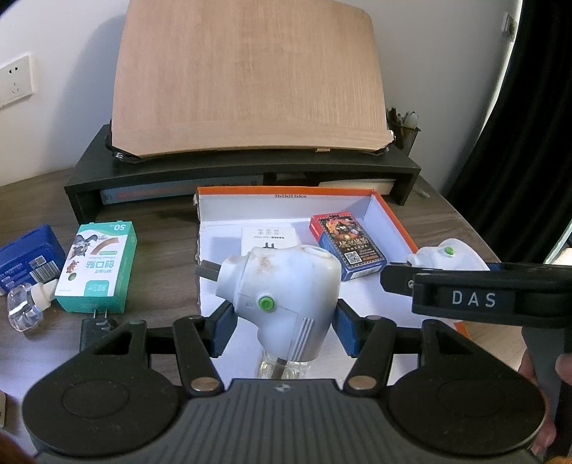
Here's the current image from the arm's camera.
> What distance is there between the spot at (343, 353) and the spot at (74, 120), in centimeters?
Roughly 54.0 cm.
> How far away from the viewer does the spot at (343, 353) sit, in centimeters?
The depth is 22.1 cm.
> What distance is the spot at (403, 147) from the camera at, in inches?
Approximately 19.9 in.
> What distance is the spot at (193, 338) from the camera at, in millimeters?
Roughly 83 mm from the viewpoint.
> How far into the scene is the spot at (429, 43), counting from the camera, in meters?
It's about 0.412 m away.
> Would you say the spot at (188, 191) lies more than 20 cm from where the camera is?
yes
